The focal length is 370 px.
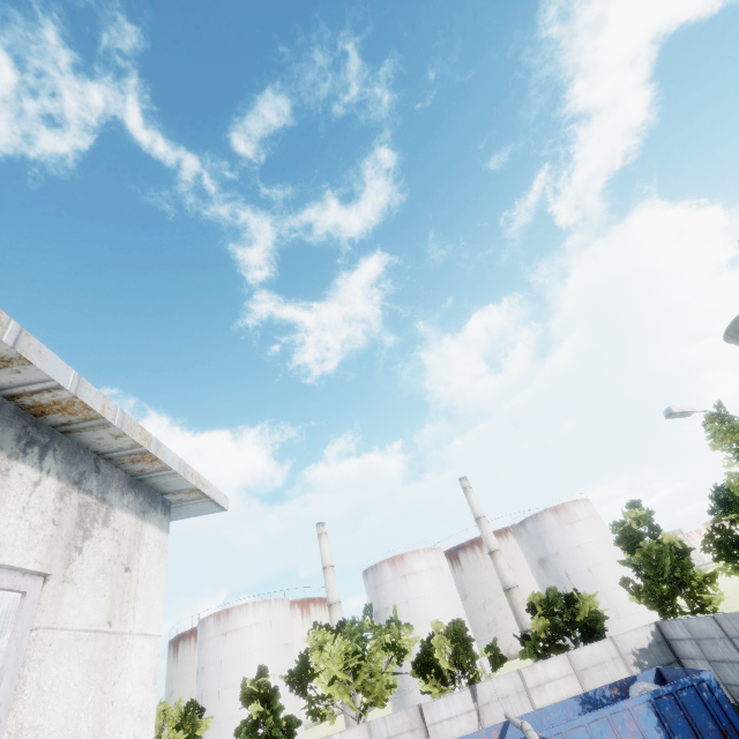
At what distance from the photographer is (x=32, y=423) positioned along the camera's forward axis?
8.77 ft

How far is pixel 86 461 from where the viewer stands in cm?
308

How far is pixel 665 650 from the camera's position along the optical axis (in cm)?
2153

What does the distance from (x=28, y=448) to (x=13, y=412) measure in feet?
0.87

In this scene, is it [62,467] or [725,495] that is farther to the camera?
[725,495]

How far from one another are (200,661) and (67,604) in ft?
207

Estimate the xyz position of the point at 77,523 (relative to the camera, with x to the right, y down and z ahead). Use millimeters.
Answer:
(-2233, 1181, 2830)

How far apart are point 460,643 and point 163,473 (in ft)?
92.9

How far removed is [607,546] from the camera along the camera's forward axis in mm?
51406

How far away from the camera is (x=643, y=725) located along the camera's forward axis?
48.9 ft

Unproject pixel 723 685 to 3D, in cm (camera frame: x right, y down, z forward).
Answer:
(1778, 1587, 1856)

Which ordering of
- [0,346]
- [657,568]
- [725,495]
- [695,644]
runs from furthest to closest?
[657,568]
[725,495]
[695,644]
[0,346]

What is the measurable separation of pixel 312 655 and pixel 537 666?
1439 centimetres

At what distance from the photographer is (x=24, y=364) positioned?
7.54 ft

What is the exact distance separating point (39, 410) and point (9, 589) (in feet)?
3.73

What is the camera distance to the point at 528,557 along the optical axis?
5603 cm

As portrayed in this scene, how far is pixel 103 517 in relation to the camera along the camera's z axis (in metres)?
3.11

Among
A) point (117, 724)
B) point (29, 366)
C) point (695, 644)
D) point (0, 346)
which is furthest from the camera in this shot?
point (695, 644)

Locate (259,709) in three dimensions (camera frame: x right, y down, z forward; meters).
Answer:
(-7.49, 23.11, 25.11)

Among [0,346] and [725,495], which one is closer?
[0,346]

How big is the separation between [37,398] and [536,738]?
20.5 metres

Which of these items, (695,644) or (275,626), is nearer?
(695,644)

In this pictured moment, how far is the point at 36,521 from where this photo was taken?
2494mm
